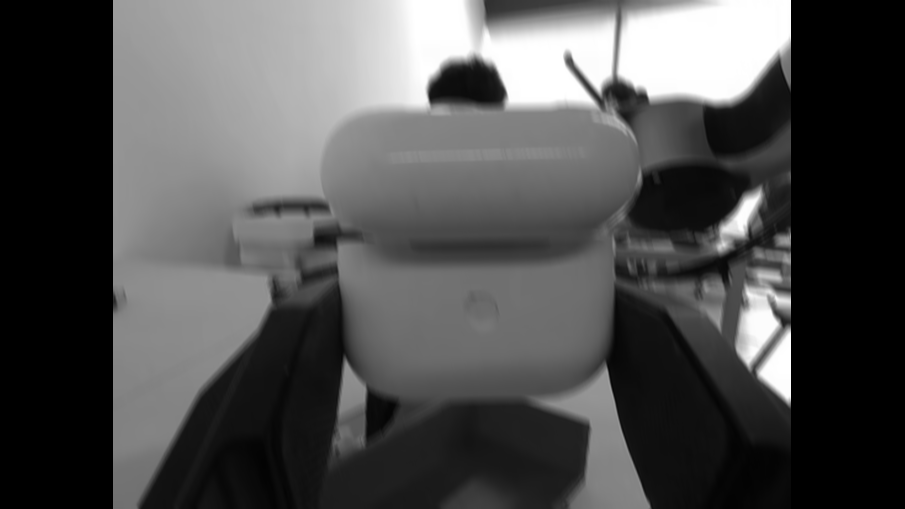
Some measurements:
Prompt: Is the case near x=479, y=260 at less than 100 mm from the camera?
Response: Yes

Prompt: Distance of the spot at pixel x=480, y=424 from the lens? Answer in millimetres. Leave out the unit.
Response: 322

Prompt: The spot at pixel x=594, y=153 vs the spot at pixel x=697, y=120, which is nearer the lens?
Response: spot at pixel x=594, y=153

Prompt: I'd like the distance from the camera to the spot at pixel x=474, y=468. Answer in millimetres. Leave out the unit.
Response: 290

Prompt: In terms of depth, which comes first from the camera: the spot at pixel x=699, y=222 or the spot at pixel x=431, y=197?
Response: spot at pixel x=431, y=197

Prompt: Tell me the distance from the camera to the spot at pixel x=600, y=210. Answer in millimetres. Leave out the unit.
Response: 76

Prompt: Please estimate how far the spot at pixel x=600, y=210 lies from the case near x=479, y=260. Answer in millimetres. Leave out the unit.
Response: 22

